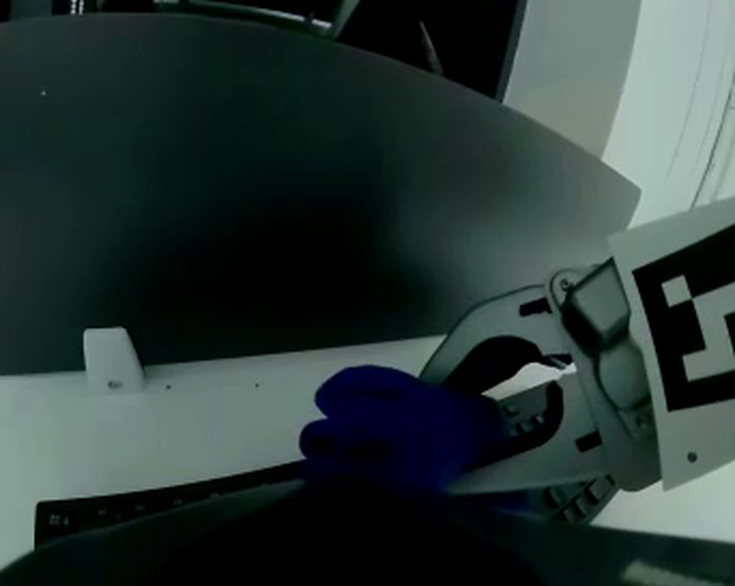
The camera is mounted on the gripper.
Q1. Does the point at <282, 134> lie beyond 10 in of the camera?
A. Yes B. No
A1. B

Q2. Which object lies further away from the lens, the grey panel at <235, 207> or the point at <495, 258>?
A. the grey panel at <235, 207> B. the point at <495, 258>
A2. B

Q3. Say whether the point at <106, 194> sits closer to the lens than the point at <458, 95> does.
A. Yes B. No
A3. A

